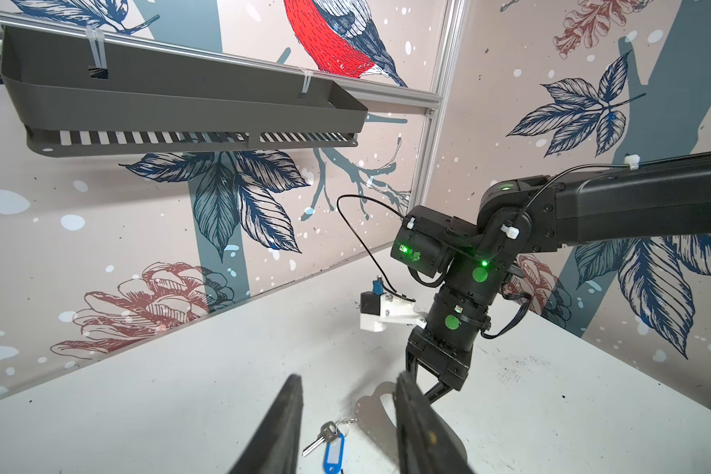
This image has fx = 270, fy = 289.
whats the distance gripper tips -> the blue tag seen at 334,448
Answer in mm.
~332 mm

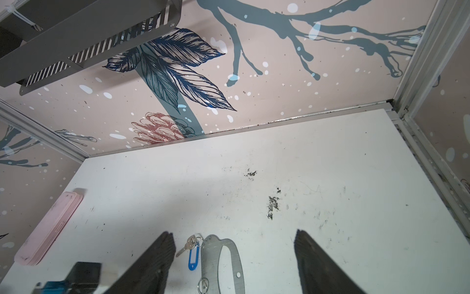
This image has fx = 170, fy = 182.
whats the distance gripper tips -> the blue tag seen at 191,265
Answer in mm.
~329 mm

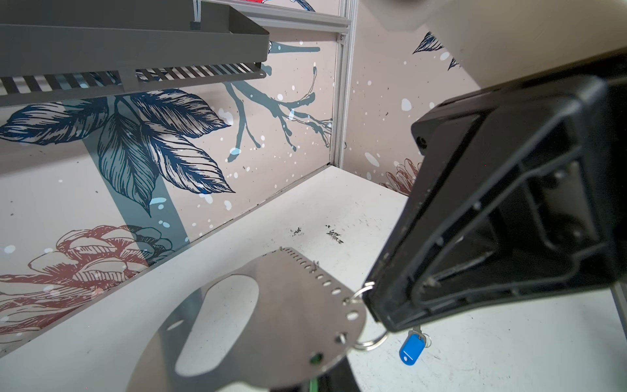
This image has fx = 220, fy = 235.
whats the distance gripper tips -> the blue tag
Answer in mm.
~332 mm

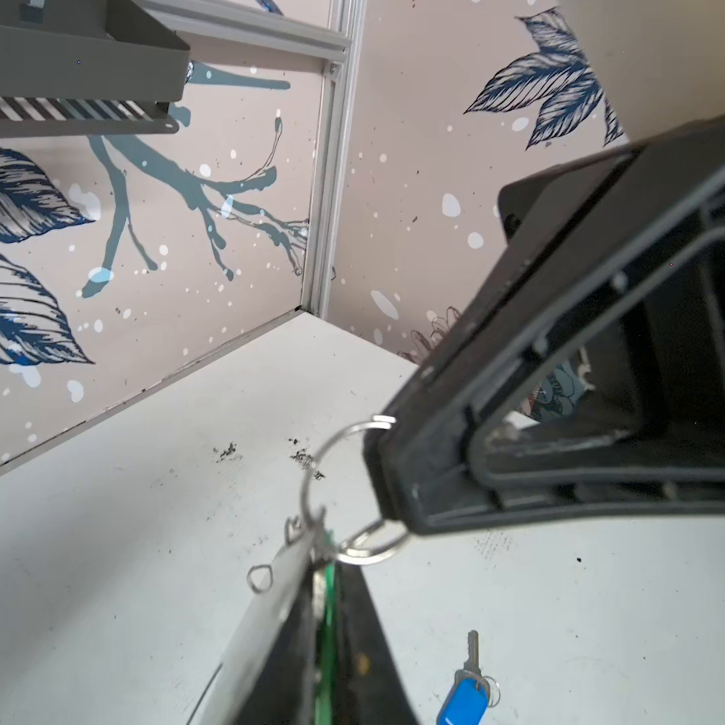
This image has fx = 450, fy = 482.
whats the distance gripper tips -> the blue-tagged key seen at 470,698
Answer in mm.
~335 mm

